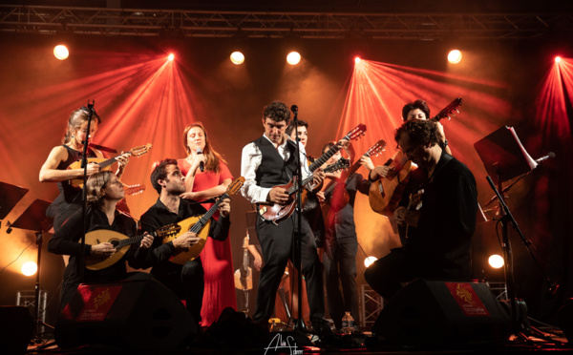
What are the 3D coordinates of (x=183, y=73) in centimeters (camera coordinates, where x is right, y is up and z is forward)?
(-189, 191, 869)

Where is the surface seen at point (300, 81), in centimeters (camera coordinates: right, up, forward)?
(26, 177, 873)

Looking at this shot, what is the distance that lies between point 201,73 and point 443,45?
4472 millimetres

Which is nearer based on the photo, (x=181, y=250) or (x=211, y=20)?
(x=181, y=250)

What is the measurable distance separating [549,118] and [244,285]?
5974 millimetres

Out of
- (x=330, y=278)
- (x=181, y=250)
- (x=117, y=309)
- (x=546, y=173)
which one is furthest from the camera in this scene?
(x=546, y=173)

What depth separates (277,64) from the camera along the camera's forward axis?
867 centimetres

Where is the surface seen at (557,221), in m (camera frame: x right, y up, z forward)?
(4.25, -0.70, 7.41)

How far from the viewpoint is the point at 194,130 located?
627cm

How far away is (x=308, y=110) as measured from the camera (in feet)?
28.7

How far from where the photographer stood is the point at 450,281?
3.21 metres

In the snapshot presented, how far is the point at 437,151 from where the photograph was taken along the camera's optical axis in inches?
149

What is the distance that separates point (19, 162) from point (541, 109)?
9.04 m

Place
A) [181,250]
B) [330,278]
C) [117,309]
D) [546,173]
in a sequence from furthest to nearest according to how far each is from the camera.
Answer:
[546,173] → [330,278] → [181,250] → [117,309]

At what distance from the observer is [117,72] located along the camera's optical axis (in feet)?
28.1

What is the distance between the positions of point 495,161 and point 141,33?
6216 mm

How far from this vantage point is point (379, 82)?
8914mm

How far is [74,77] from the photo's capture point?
8391mm

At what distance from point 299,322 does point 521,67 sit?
6974 mm

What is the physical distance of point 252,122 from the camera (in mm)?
8656

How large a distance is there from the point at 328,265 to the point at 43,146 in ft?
18.1

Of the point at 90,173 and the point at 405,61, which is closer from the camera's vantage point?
the point at 90,173
